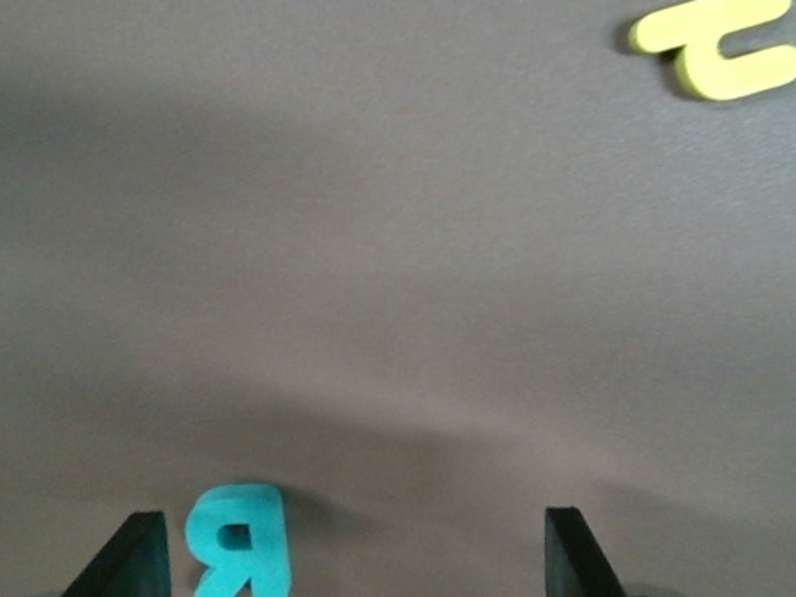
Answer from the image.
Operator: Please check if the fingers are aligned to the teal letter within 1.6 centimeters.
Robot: No
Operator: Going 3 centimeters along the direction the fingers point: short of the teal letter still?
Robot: No
